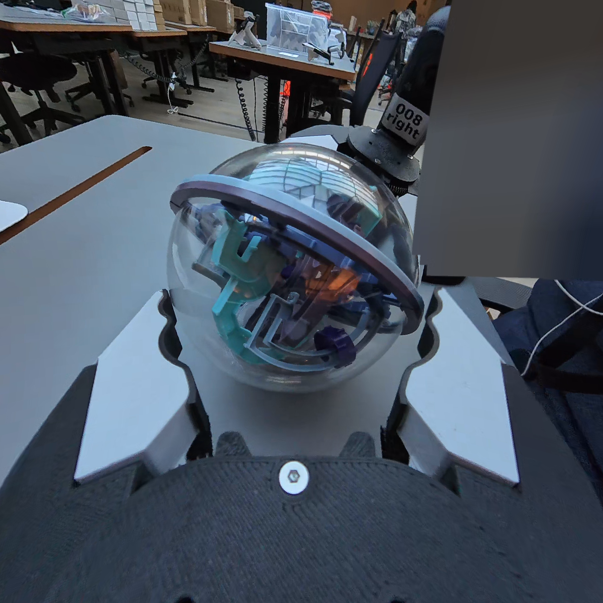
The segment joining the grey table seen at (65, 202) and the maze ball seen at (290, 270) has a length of 42 cm.
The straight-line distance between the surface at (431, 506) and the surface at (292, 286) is 9 cm.
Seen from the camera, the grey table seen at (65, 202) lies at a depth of 35 cm.
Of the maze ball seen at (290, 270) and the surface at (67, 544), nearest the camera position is the surface at (67, 544).
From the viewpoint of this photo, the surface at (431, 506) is 5 cm away.
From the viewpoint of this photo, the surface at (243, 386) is 22 cm away.
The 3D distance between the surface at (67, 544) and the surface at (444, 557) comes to 7 cm.
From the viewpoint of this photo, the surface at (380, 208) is 13 cm away.
